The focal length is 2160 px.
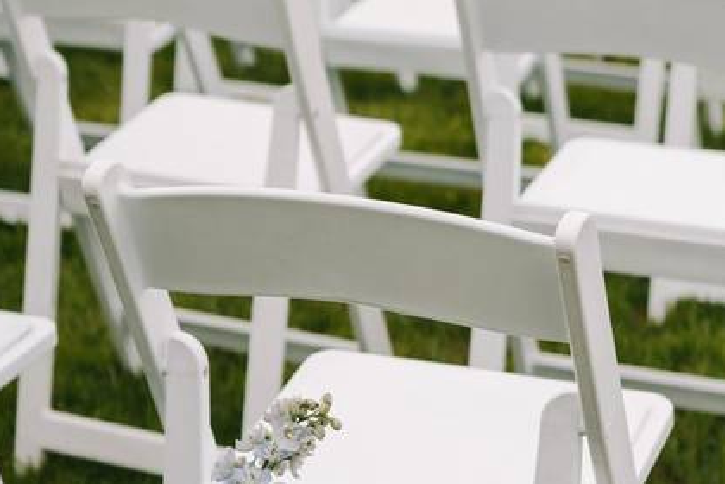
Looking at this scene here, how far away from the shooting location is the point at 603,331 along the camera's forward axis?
2368 millimetres

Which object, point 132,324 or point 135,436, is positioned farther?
point 135,436

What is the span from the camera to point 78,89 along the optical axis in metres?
6.26

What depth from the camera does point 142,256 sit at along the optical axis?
253cm

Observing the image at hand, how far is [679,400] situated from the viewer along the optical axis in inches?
158

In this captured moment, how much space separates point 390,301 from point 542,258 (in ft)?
0.66

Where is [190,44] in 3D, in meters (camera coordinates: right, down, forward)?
(-0.38, -0.44, 4.76)

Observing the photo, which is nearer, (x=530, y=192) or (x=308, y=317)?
(x=530, y=192)

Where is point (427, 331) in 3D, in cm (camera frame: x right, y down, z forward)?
(14, 19, 472)

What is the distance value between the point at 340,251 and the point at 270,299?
1084 mm

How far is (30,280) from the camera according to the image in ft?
13.0

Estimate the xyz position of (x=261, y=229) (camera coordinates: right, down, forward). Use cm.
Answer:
(-11, -1, 242)

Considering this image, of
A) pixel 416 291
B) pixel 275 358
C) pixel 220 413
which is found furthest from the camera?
pixel 220 413

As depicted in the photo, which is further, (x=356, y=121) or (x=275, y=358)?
(x=356, y=121)

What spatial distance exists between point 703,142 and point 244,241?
3640mm

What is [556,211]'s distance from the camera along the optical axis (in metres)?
3.65

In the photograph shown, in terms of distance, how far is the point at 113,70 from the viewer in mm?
6431

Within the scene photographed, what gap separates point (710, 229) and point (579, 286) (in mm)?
1366

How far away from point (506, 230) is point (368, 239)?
17cm

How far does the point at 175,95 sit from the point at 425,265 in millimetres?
2162

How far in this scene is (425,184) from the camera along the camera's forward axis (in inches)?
219

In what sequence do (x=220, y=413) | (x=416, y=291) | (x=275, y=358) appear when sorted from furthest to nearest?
(x=220, y=413)
(x=275, y=358)
(x=416, y=291)

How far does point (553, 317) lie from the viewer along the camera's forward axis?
235 cm
